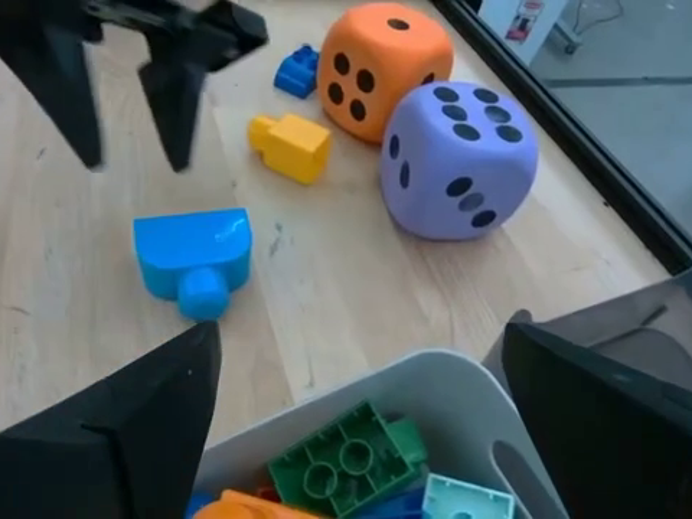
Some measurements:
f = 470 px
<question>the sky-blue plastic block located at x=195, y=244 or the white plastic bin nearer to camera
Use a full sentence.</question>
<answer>Checking the sky-blue plastic block located at x=195, y=244 against the white plastic bin, the one with less depth is the white plastic bin.</answer>
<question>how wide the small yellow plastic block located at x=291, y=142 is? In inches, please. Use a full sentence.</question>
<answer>The small yellow plastic block located at x=291, y=142 has a width of 1.6 inches.</answer>
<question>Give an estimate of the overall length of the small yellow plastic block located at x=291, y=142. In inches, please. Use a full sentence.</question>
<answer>The overall length of the small yellow plastic block located at x=291, y=142 works out to 2.3 inches.</answer>
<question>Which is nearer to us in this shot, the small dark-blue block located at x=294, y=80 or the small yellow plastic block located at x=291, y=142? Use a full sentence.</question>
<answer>When the small dark-blue block located at x=294, y=80 and the small yellow plastic block located at x=291, y=142 are compared by distance to the camera, the closer is the small yellow plastic block.</answer>
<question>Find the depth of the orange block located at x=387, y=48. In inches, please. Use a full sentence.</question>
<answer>Judging by eye, the orange block located at x=387, y=48 is 12.7 inches from the camera.</answer>
